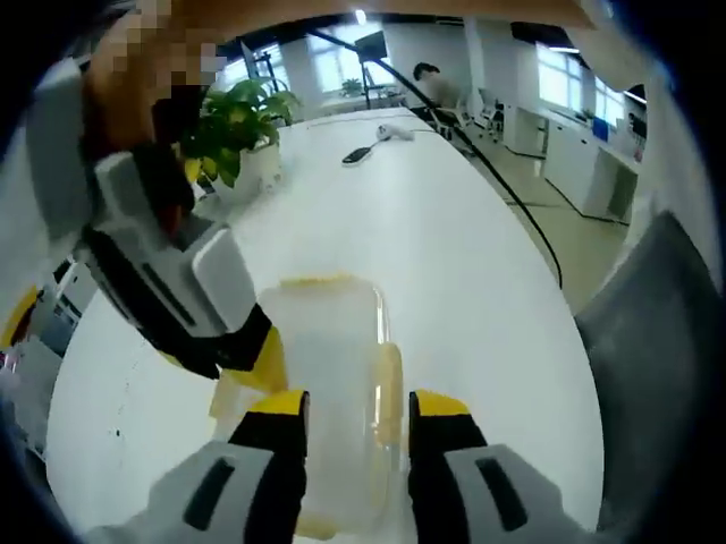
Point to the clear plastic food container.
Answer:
(329,387)

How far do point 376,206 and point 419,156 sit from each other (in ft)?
0.896

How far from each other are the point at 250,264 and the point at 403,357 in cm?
26.7

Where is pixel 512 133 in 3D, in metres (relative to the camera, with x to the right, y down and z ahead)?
(2.126, -2.071, 2.362)

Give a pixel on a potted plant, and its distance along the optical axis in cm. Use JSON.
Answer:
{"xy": [233, 130], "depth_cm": 37.5}

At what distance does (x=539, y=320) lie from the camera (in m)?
0.204

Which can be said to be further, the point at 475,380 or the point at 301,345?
the point at 301,345

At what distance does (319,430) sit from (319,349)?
0.081 m

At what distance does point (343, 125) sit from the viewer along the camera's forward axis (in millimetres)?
1036

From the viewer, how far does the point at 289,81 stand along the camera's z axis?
3932 millimetres

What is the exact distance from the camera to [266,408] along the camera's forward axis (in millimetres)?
79

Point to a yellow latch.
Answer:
(389, 391)

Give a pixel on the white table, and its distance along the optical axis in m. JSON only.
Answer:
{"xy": [477, 283], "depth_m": 0.252}

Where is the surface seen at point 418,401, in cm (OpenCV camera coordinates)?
(2.6, 5.4, 9.5)

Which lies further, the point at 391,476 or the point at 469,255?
the point at 469,255

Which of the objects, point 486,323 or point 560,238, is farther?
point 560,238

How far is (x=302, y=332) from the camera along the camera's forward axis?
0.808 ft

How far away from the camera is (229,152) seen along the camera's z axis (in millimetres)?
395

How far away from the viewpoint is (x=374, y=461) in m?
0.150

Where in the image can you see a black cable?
(500, 180)

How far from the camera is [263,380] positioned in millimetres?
98

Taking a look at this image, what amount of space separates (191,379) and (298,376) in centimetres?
14.8
